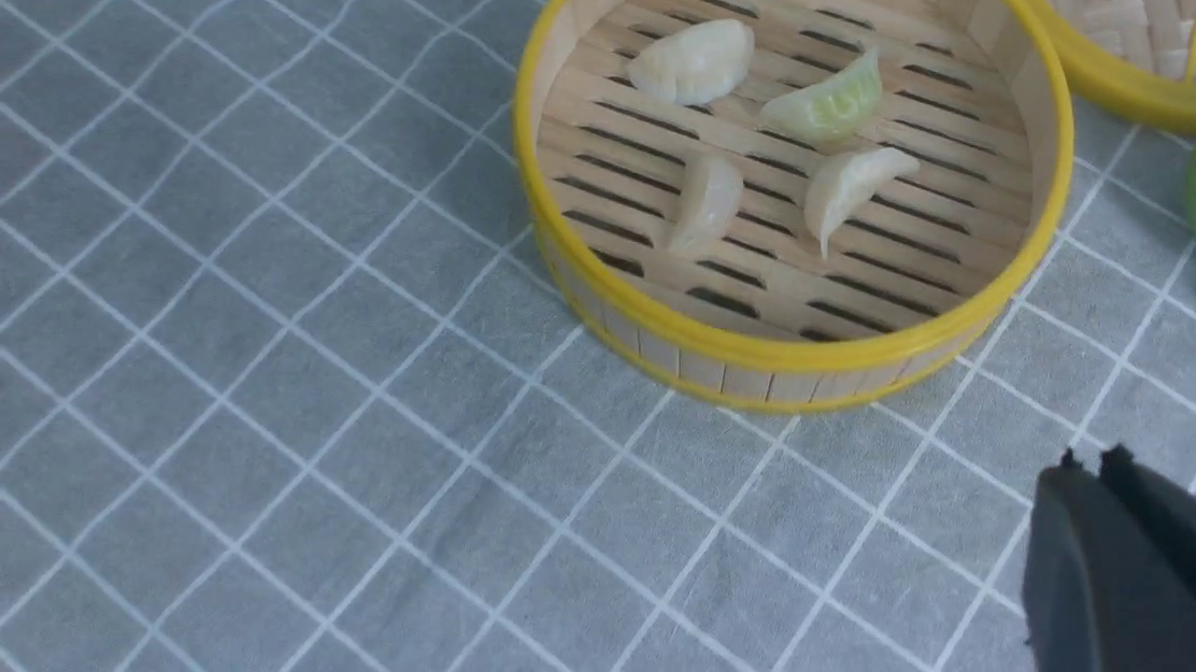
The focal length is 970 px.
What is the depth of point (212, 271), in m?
0.42
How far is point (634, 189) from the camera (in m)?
0.41
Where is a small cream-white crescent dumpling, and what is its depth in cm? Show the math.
Position in the image: (691, 66)
Edges: (638, 89), (753, 41)
Size in pixels = √((753 - 638)² + (89 - 41)²) = 125 px
True size ≈ 5.3 cm
Distance from the camera = focal length · true size / size in pixels = 970 · 5.3 / 125 = 41.1 cm
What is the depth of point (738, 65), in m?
0.42
